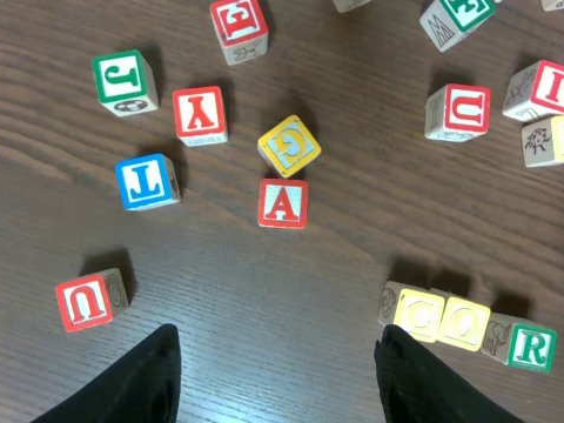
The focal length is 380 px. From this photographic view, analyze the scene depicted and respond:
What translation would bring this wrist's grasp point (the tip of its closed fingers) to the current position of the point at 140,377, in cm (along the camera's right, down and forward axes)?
(-2.4, -0.3, -2.4)

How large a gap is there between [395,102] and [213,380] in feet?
0.774

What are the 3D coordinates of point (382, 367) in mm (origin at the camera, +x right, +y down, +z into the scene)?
(23, 36, 87)

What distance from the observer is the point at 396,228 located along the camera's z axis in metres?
0.275

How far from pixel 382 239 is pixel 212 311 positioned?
0.131 metres

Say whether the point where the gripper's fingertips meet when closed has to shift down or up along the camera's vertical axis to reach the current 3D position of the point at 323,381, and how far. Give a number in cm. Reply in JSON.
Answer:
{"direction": "down", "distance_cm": 8.6}

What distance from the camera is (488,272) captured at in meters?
0.279

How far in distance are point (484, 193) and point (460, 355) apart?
0.391 ft

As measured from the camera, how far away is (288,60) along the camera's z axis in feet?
0.894

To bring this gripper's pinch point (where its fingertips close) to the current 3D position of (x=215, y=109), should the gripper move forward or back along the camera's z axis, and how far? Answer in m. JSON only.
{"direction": "forward", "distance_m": 0.143}

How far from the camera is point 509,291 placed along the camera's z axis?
280 mm

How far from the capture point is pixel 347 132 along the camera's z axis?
27.4cm

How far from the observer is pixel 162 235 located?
0.869 feet

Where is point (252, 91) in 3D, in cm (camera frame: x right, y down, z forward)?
(-2.1, -8.5, 27.0)

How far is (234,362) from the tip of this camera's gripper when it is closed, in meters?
0.188

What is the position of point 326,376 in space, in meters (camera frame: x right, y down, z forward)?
(0.031, 0.117, 0.270)

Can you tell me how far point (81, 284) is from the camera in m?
0.231

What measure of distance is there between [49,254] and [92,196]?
49 mm

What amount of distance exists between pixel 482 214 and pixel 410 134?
3.09 inches

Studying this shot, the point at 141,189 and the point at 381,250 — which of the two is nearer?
the point at 141,189

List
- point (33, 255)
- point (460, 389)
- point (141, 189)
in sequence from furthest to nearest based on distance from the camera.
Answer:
point (33, 255) > point (141, 189) > point (460, 389)

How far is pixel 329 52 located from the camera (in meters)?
0.274

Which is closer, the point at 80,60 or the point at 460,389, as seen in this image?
the point at 460,389

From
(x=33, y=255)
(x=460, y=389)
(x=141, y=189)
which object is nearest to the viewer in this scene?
(x=460, y=389)

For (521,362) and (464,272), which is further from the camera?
(464,272)

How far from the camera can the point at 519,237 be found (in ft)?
0.922

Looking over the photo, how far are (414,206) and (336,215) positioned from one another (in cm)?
5.7
